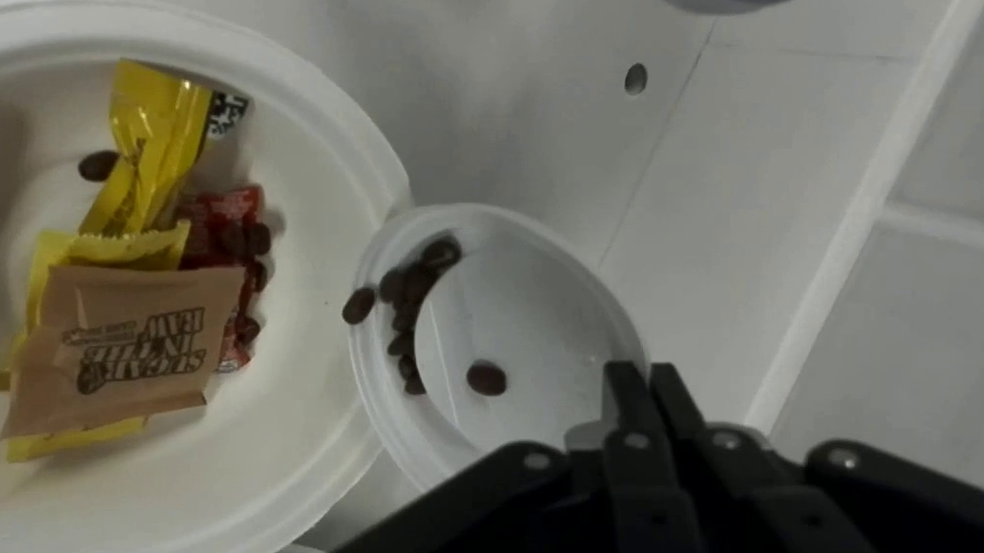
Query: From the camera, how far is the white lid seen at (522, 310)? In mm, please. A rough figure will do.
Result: Roughly 189 mm.
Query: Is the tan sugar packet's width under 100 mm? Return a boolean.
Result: True
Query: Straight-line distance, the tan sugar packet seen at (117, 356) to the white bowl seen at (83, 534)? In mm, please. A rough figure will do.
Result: Roughly 50 mm.
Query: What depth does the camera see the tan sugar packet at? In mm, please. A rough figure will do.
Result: Roughly 190 mm.
